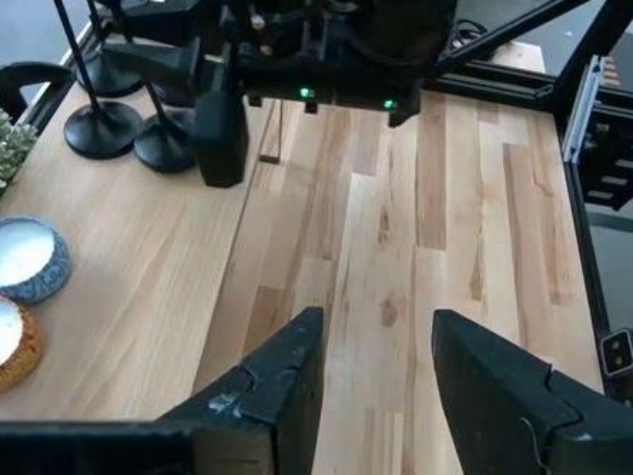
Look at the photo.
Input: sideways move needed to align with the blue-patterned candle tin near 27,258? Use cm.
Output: left by 22.9
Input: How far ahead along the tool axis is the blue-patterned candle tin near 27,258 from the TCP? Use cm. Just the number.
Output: 20.3
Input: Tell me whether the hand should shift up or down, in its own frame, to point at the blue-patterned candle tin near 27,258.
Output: down
